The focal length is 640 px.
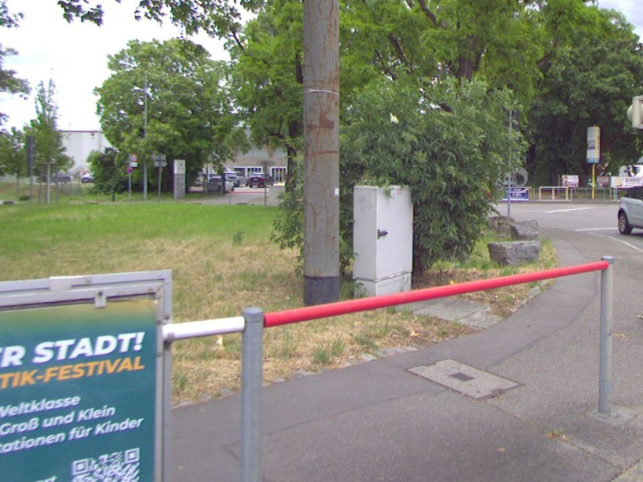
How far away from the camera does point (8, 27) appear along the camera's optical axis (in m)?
16.1

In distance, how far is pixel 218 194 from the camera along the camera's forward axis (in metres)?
59.8

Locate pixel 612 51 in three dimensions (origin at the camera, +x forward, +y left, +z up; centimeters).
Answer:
(4344, -2113, 1318)

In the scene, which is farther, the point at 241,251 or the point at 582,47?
the point at 582,47

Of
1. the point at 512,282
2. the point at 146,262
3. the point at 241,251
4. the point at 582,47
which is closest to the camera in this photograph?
the point at 512,282

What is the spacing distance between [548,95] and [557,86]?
3235 mm

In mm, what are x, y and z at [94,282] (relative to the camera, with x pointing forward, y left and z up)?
(8834, 2937, -506)

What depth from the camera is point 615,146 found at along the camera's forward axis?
45495 millimetres

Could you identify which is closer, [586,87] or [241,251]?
[241,251]

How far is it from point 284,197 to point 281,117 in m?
17.9

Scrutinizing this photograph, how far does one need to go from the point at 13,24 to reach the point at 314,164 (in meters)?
12.9

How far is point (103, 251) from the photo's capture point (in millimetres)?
12539

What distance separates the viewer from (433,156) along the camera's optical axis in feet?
25.3

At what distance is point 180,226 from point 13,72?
52.5 ft

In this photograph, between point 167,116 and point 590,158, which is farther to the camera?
point 167,116

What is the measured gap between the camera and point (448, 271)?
30.1ft

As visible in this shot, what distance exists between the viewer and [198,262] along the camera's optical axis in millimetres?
11001

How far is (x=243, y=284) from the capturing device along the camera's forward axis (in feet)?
27.0

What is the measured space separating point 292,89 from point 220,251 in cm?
1594

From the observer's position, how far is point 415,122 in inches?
306

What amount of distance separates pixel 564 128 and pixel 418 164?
43622mm

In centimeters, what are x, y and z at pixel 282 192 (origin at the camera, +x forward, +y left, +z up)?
(834, 49, 61)

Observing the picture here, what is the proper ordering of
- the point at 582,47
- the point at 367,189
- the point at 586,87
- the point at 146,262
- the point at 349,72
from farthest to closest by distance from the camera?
the point at 582,47, the point at 586,87, the point at 349,72, the point at 146,262, the point at 367,189
